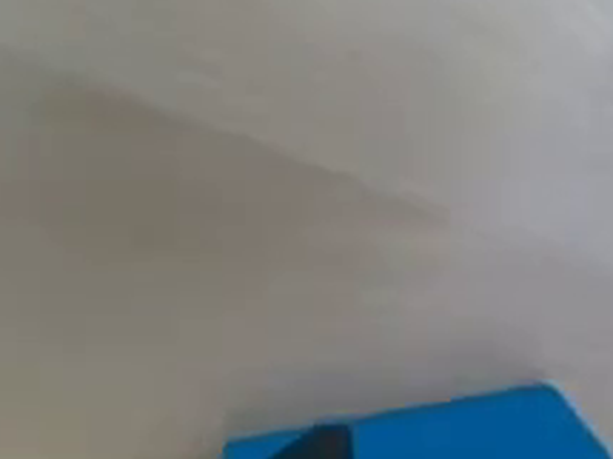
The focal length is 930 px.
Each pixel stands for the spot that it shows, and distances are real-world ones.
Prompt: How much is the distance from the spot at pixel (457,41) to the spot at pixel (380,220)?
Response: 0.031 metres

Prompt: Is it more than 0.09 metres from the camera to the spot at pixel (143,377)?
Response: Yep

Prompt: What is the depth value of the spot at pixel (277,394)?
Response: 0.160 metres

